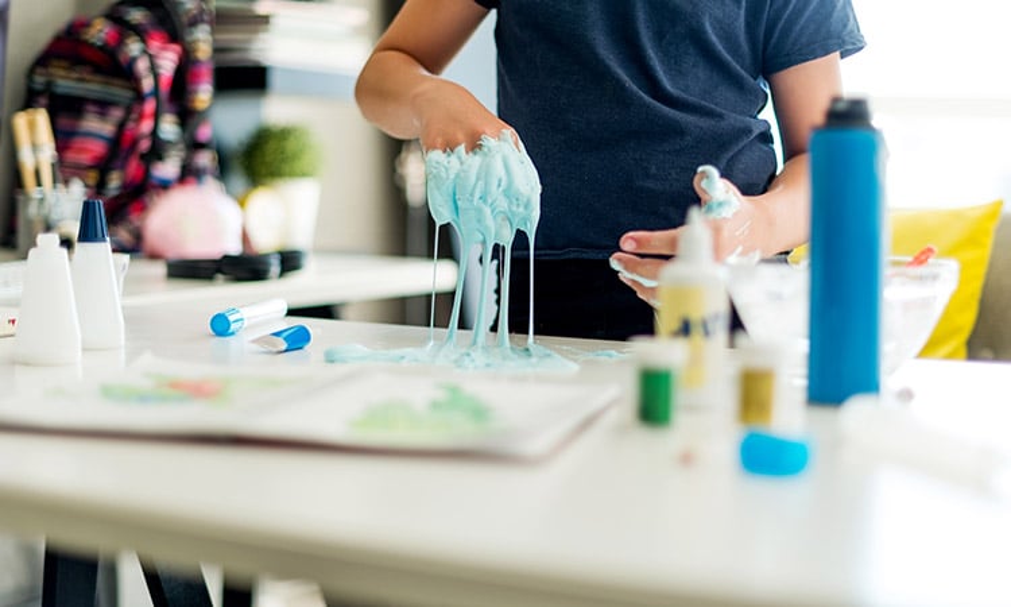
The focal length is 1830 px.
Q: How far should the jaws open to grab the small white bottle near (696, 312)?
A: about 0.05m
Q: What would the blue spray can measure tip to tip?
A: about 0.21m
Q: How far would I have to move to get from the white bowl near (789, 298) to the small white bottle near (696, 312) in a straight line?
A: about 0.21m
